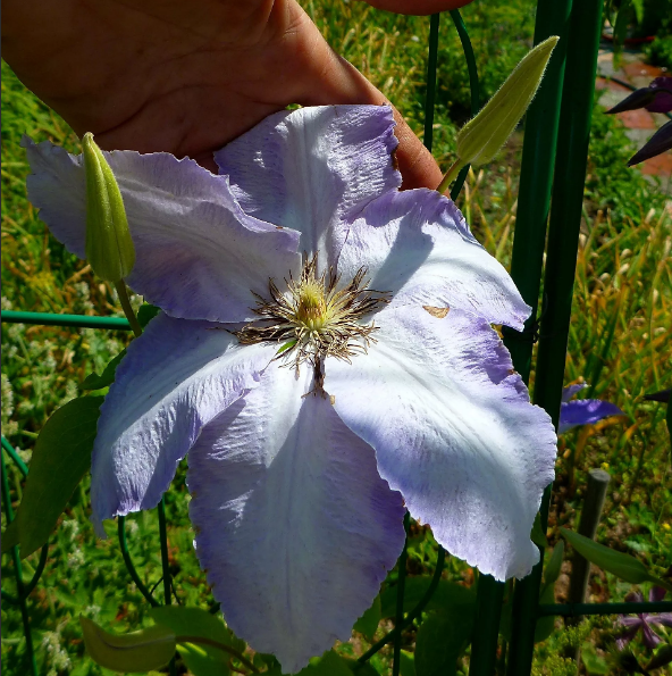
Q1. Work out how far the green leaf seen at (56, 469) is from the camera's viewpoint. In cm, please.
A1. 39.5 cm

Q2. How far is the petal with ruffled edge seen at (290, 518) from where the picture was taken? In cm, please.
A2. 33.8 cm

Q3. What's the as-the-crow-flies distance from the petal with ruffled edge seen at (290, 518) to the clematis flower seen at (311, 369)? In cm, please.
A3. 5.5 cm

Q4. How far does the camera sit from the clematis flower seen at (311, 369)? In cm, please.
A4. 36.9 cm

